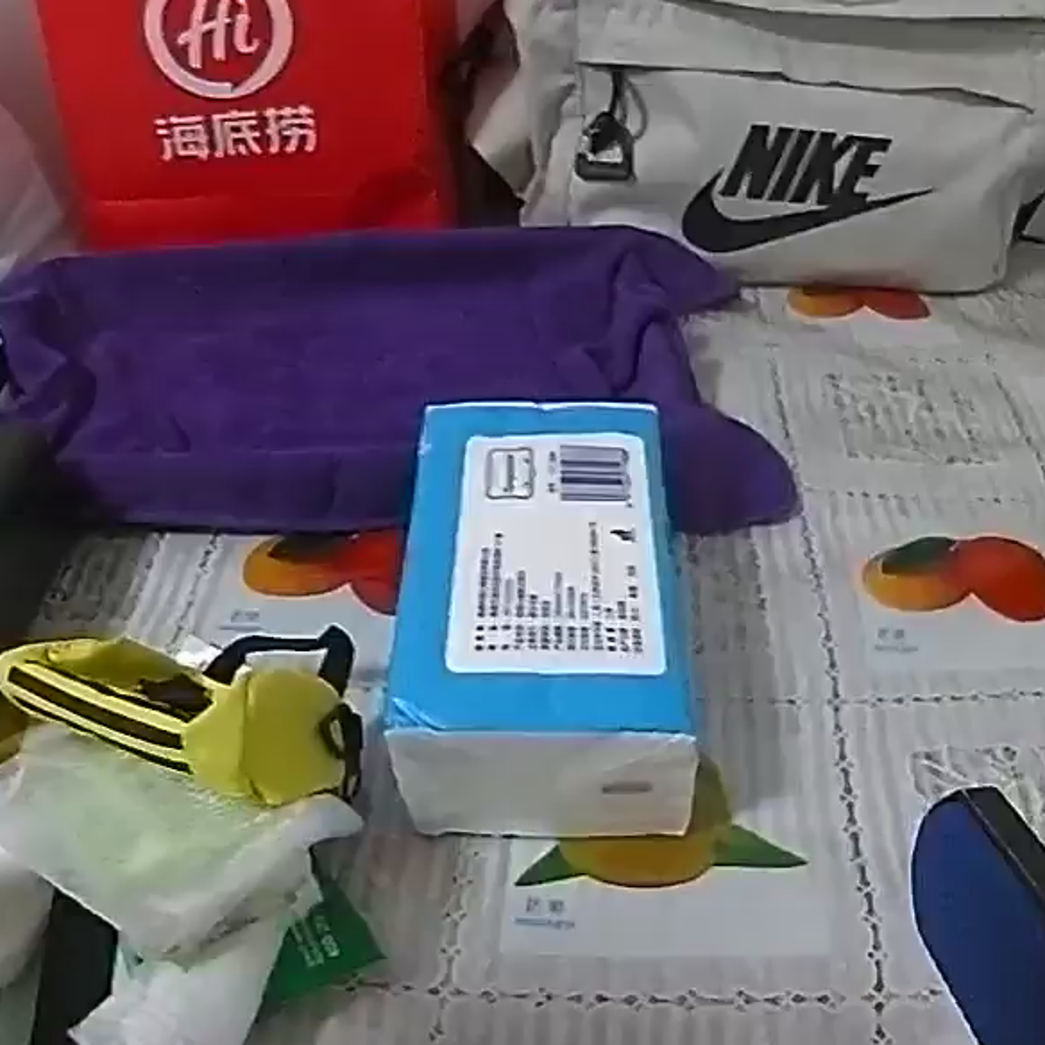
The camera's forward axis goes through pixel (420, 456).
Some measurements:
Question: Give three numbers, x, y, z, in millimetres: the position of the blue tissue pack relative to the camera, with axes x right, y down, z forward.
Answer: [26, 60, 312]

